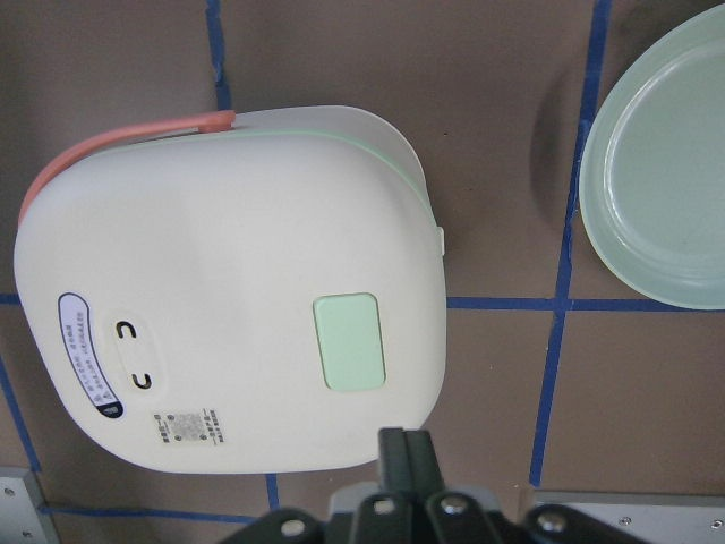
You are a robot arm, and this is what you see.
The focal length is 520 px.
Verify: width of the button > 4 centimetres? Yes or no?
No
